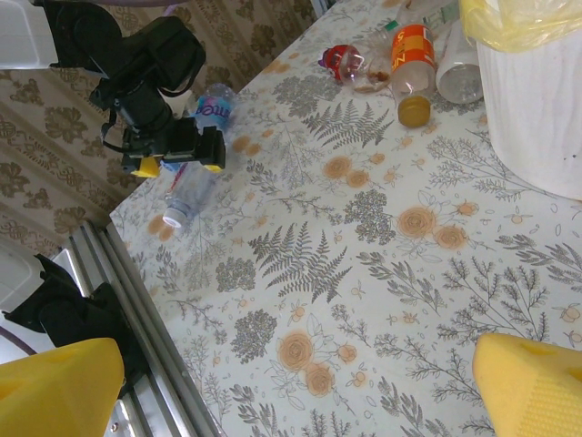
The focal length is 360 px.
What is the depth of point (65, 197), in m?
0.691
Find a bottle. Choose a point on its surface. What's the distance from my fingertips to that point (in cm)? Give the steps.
Where the fingertips would meet: at (298, 353), depth ≈ 9.3 cm
Bottle: at (459, 86), depth ≈ 43.5 cm
Ahead = object depth − fingertip depth = 43.5 − 9.3 = 34.2 cm
Right of the fingertips ≈ 20.4 cm
Down from the fingertips ≈ -19.9 cm
Straight-line distance = √(ahead² + right² + down²) = √(34.2² + 20.4² + (-19.9)²) = 44.5 cm
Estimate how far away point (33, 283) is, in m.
0.391
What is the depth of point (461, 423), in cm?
28.4
